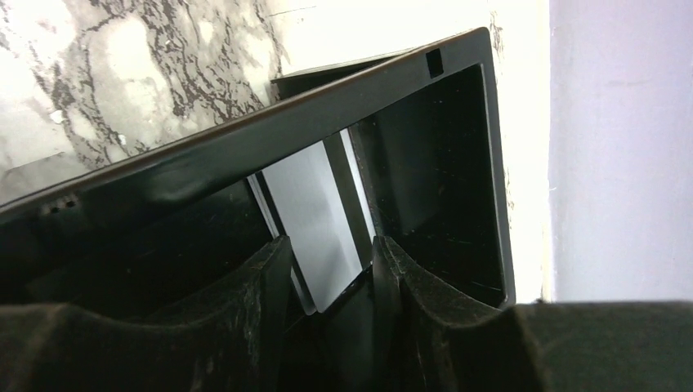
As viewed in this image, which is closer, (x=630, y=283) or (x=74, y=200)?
(x=74, y=200)

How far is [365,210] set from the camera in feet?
0.625

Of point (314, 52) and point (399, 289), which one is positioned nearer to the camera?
point (399, 289)

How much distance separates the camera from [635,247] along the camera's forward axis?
1.220 ft

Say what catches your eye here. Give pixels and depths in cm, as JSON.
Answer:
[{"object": "tray", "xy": [425, 163], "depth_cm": 15.2}, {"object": "pale grey credit card", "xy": [315, 212], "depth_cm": 16.9}]

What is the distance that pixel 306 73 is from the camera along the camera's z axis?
137 mm

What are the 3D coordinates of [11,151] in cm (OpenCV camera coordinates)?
(-9.6, -1.3, 9.9)

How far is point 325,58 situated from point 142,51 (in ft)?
0.259

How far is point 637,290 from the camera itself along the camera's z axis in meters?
0.387

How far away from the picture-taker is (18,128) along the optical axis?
100 mm

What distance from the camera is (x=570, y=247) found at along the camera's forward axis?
0.423m

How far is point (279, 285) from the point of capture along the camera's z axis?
12.2 centimetres

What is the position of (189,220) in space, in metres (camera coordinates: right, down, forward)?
(-0.059, 0.008, 0.131)

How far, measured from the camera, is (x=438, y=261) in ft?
0.580

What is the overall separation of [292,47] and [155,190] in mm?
115

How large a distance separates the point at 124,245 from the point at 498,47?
28.4 centimetres

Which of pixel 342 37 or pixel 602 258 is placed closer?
pixel 342 37

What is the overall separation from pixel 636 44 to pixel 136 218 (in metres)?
0.401
